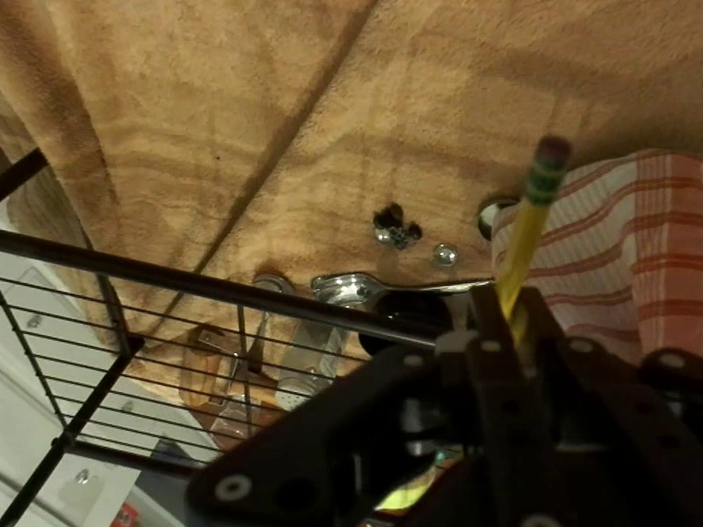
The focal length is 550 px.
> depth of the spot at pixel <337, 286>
Approximately 20.5 in
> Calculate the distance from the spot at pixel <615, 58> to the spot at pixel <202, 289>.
Approximately 12.1 in
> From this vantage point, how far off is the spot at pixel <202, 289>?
Approximately 14.3 in
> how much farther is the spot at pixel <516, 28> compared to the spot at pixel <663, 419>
Approximately 10.1 in
